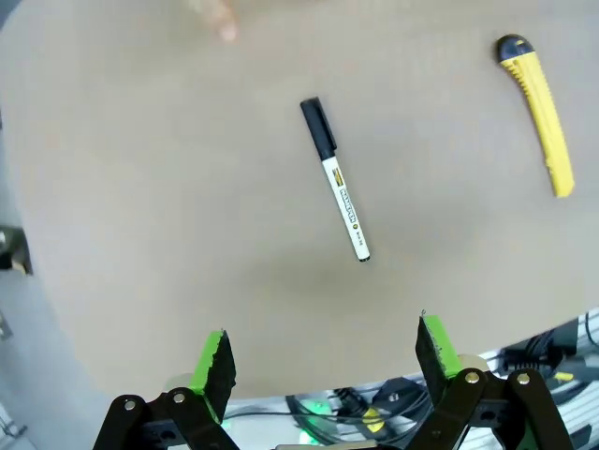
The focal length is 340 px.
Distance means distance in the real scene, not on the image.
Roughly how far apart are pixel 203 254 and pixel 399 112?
0.691 ft

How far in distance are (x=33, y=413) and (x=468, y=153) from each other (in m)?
1.900

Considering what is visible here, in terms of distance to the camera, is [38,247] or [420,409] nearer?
[38,247]

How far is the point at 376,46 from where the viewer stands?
0.792ft

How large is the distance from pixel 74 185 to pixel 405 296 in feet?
1.186

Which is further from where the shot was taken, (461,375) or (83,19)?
(83,19)

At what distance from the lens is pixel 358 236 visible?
26.9 centimetres

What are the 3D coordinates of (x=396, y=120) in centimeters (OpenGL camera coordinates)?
(7.8, 8.5, -25.2)

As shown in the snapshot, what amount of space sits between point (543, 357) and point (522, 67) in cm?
41.4

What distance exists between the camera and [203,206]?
0.295m

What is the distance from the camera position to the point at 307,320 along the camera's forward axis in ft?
0.983

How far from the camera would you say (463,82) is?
0.234 metres

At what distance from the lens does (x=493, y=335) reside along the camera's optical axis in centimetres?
27.1

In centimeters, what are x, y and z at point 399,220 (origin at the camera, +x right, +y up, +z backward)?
(8.3, 0.6, -26.7)

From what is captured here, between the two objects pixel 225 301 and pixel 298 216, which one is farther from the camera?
pixel 225 301

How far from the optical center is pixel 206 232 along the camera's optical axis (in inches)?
11.79

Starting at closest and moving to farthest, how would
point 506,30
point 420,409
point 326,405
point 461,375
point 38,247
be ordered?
point 461,375 < point 506,30 < point 38,247 < point 420,409 < point 326,405

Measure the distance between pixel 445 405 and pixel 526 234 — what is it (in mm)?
233

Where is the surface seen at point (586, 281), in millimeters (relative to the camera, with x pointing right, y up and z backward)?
(285, -53, -243)

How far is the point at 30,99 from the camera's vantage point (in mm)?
312

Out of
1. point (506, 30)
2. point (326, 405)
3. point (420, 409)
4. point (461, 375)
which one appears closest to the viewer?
point (461, 375)

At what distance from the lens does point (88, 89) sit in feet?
0.964

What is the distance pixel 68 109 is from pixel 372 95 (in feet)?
1.057
